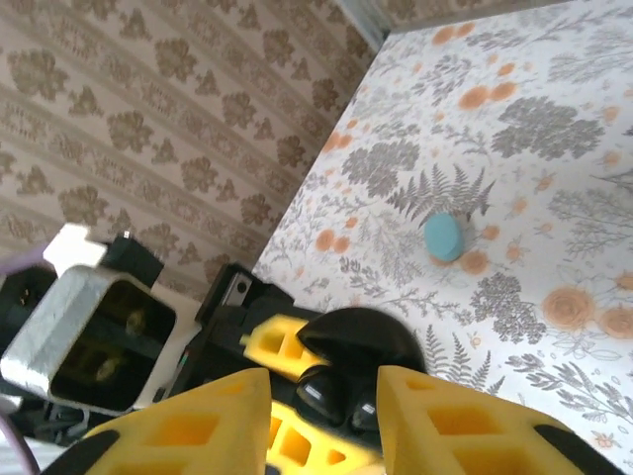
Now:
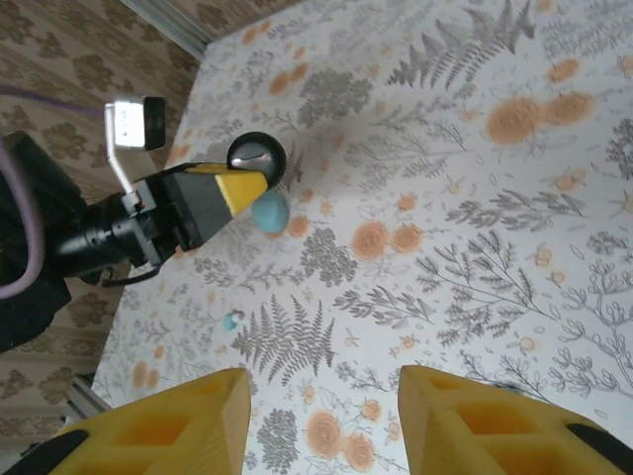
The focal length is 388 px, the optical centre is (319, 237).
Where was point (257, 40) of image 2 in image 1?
[452, 43]
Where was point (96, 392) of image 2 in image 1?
hidden
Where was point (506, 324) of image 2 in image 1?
out of view
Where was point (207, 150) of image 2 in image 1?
[372, 148]
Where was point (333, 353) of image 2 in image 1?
hidden
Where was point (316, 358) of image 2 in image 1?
hidden
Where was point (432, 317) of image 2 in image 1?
out of view
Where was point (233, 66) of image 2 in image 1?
[418, 66]
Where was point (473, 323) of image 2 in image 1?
out of view
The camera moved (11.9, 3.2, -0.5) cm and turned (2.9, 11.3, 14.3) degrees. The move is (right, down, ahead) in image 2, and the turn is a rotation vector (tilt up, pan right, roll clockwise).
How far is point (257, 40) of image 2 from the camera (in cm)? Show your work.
Same point in image 1: (452, 43)
Lens distortion: small
Without the rotation = (452, 43) rotated by (-2.9, -11.3, -14.3) degrees = (324, 57)
Parallax in x = 324 - 257 = 67 px
Pixels from centre = 324 - 319 = 5 px
Depth = (focal length * move right - pixels from centre * move ahead) / parallax = (388 * 11.9 - 5 * (-0.5)) / 67 = (4617.2 - (-2.5)) / 67 = 4619.7 / 67 = 69.0 cm
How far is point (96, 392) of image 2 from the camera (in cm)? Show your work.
Same point in image 1: hidden, so can't triangulate
Depth: about 66.0 cm
